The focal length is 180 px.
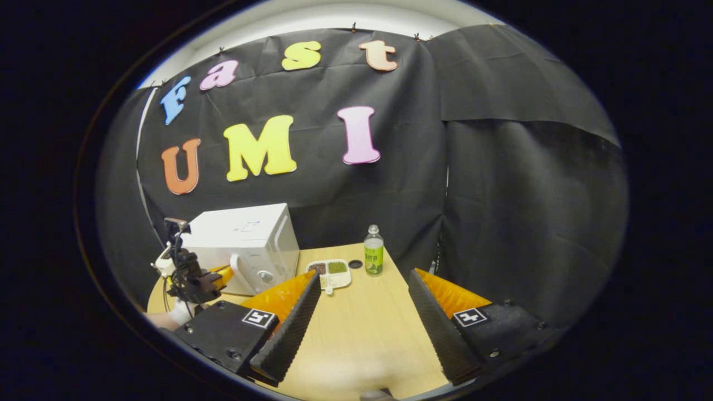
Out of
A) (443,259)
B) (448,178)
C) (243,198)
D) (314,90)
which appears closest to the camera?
(314,90)

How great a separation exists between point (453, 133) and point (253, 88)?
1003 millimetres

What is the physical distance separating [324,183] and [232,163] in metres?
0.475

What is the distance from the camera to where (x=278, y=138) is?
697 mm

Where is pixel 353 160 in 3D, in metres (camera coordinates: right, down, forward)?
(-0.022, -0.230, 0.775)

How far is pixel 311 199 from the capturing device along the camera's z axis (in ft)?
2.623

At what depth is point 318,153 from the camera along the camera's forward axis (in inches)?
29.51

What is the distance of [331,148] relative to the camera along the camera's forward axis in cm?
75.1

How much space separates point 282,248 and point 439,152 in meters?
0.830

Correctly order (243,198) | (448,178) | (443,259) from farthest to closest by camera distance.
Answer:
(443,259), (448,178), (243,198)

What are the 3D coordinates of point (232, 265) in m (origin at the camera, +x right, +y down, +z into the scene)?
(-0.330, 0.178, 0.351)

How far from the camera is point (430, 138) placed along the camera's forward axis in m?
0.764

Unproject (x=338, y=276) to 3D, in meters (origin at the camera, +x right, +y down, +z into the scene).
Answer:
(-0.071, 0.287, 0.580)

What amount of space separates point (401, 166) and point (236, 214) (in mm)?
760

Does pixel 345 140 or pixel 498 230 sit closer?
pixel 498 230

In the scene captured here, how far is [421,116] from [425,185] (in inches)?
15.63

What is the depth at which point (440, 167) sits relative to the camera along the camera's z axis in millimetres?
815

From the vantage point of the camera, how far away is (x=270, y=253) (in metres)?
0.401

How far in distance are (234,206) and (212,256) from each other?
1.447 feet

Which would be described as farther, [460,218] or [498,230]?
[460,218]

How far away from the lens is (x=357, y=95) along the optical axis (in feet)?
2.225

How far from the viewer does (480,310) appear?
0.062 m

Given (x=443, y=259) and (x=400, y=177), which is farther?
(x=443, y=259)
